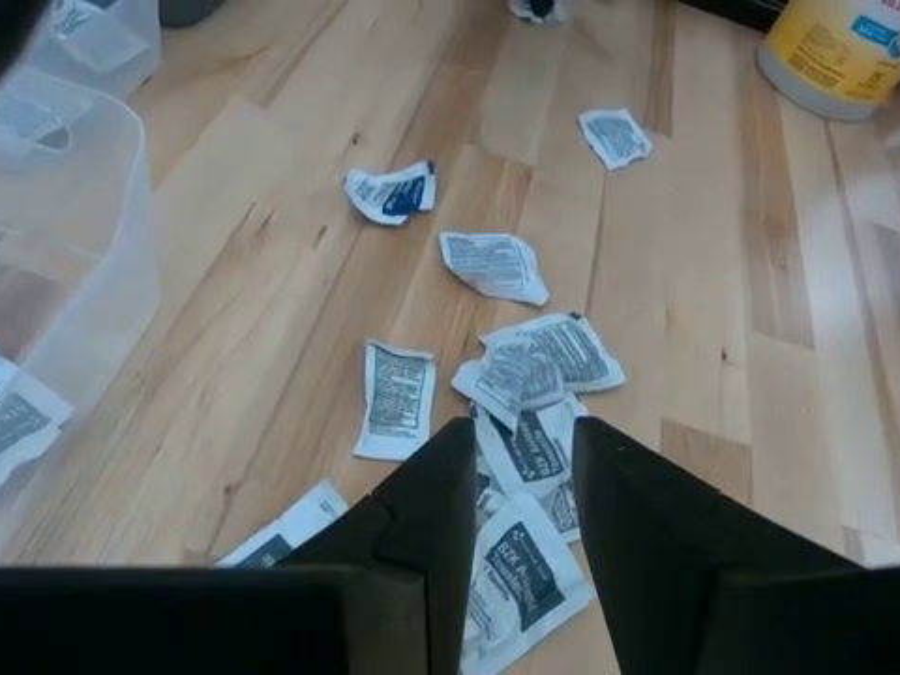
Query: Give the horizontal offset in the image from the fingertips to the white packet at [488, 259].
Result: Left 0.3cm
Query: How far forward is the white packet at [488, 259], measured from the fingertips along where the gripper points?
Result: 20.6cm
